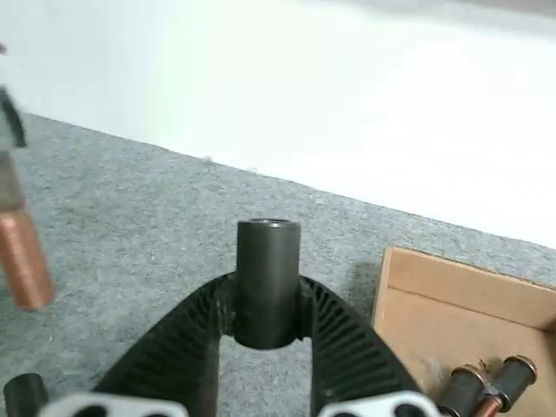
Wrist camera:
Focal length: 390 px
Question: Which of these is closer to the viewer: the spot at pixel <384, 149> or the sleeve @ <268, 278>? Use a full sentence.
Answer: Comparing the spot at pixel <384, 149> with the sleeve @ <268, 278>, the nearer to the camera is the sleeve @ <268, 278>.

Question: Does the gap between the lens and the spot at pixel <514, 101> exceed 8 inches? (Y/N)
Answer: Y

Question: Identify the one closer to the camera: the spot at pixel <521, 212> or the spot at pixel <333, 314>. Use a full sentence.
Answer: Looking at the spot at pixel <521, 212> and the spot at pixel <333, 314>, what sits nearer the lens is the spot at pixel <333, 314>.

Question: Camera-to-spot at pixel <440, 309> range? Use a full sentence.
Answer: The camera sees the spot at pixel <440, 309> at a depth of 12.6 inches.

Question: From the camera's point of view, which is nearer: the spot at pixel <265, 125> or the spot at pixel <142, 319>? Use a full sentence.
Answer: In the depth comparison of the spot at pixel <265, 125> and the spot at pixel <142, 319>, the closer one is the spot at pixel <142, 319>.

